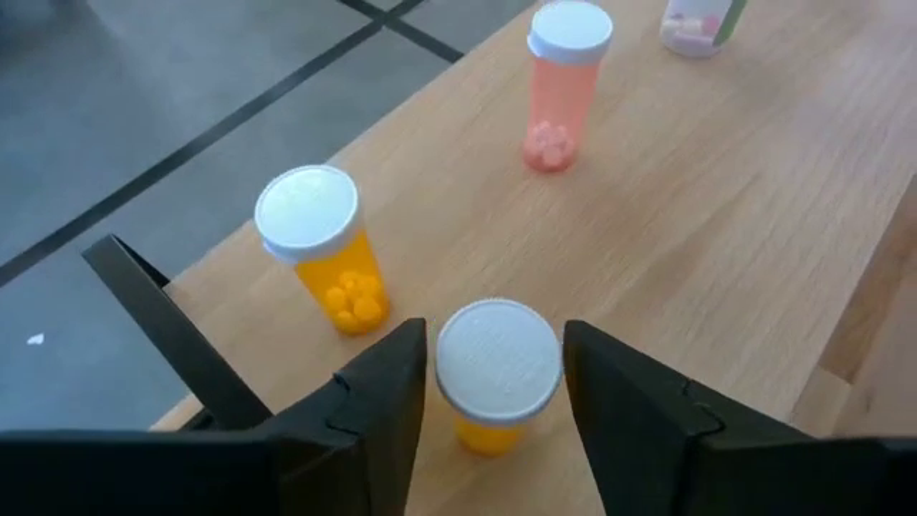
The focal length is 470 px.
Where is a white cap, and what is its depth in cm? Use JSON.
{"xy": [497, 346], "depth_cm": 9.4}
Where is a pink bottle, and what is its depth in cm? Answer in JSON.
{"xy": [570, 23], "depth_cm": 15.1}
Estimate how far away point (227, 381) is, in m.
0.12
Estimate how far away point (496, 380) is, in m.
0.09
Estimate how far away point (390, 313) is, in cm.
16.6
